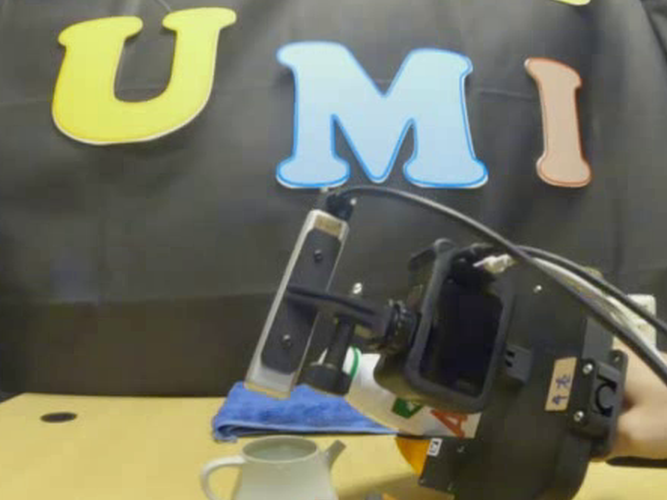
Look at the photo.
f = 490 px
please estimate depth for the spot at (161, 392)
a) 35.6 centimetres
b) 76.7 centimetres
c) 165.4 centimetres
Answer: b
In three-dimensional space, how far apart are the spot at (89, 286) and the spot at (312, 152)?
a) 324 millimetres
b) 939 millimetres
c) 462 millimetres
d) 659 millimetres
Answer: c
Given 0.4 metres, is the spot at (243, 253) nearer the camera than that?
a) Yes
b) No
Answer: b
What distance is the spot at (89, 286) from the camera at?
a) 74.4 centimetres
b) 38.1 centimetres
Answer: a
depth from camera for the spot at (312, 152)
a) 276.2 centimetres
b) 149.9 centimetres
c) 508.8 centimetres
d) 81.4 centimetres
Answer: d
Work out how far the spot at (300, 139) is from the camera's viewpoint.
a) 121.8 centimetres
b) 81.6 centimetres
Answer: b
